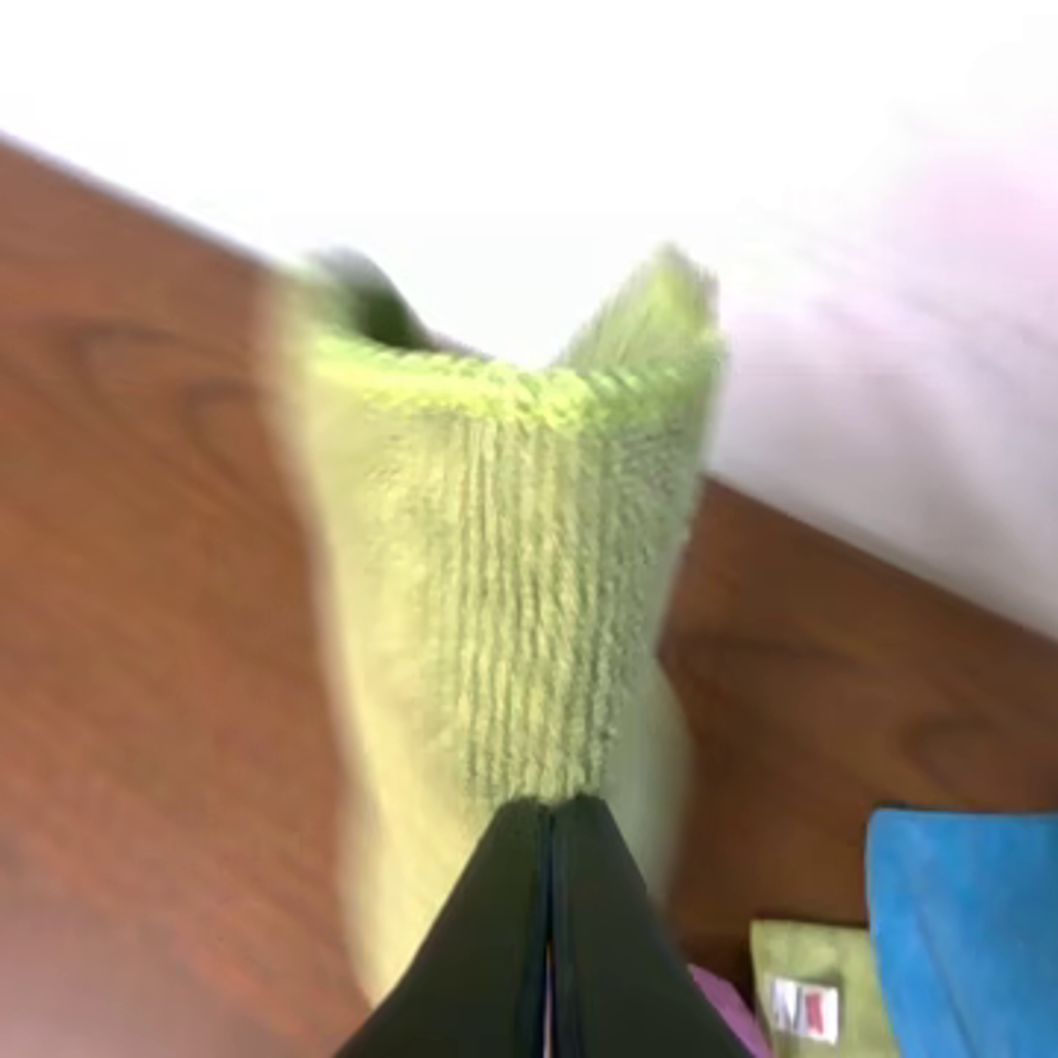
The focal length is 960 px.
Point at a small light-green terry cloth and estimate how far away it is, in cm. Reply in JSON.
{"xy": [803, 953], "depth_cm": 43.4}
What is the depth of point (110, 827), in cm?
44.1
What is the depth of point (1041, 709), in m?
0.504
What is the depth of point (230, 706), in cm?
47.0
